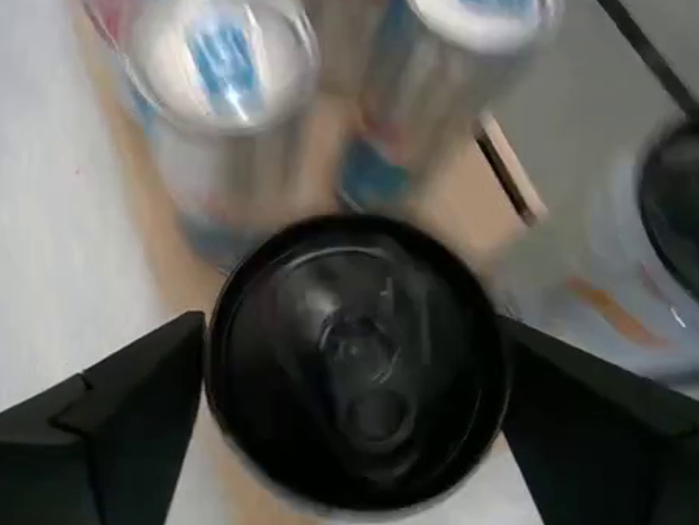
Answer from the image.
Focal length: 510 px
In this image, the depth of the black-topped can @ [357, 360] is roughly 9.1 cm.
